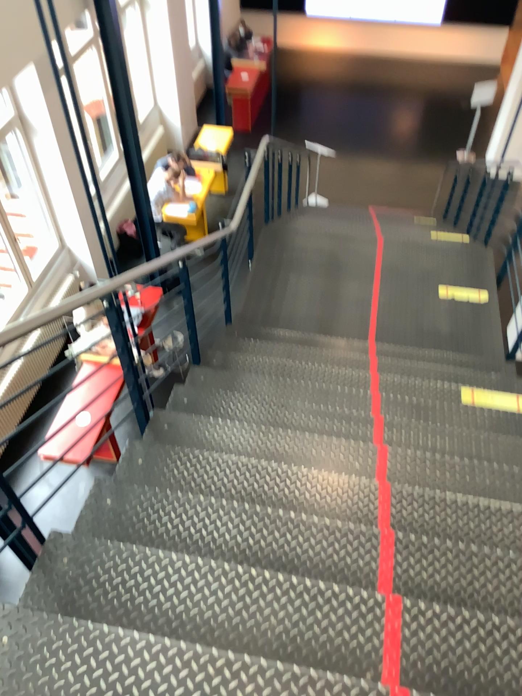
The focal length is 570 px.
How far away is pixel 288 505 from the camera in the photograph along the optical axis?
7.52 feet

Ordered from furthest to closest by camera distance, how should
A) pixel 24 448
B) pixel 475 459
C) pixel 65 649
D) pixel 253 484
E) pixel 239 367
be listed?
pixel 239 367 → pixel 475 459 → pixel 253 484 → pixel 24 448 → pixel 65 649

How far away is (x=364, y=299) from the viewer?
4.91 meters

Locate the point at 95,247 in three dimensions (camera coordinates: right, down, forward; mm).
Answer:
(-664, -376, 2297)

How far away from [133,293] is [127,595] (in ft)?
4.33

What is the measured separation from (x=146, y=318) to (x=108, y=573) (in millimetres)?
1294

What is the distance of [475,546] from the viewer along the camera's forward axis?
2.09m

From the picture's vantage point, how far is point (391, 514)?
2271mm

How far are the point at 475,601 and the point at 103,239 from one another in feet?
6.27

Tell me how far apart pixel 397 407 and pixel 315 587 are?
1.69 meters

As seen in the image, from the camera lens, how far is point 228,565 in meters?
1.92

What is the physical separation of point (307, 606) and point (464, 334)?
11.1 ft

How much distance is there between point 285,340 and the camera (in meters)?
4.38

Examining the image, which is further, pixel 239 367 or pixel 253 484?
pixel 239 367

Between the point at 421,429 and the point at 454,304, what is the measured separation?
87.7 inches

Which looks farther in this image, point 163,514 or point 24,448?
point 163,514

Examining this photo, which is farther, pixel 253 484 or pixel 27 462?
pixel 253 484

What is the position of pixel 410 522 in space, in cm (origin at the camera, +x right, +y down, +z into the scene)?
(59, 71, 222)

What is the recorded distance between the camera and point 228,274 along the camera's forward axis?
4.72 meters

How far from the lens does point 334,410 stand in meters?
3.20

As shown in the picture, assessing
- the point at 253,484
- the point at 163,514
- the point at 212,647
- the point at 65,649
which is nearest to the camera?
the point at 65,649

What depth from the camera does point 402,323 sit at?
15.5 ft

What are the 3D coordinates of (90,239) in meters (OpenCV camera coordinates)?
(-0.68, -0.41, 2.28)
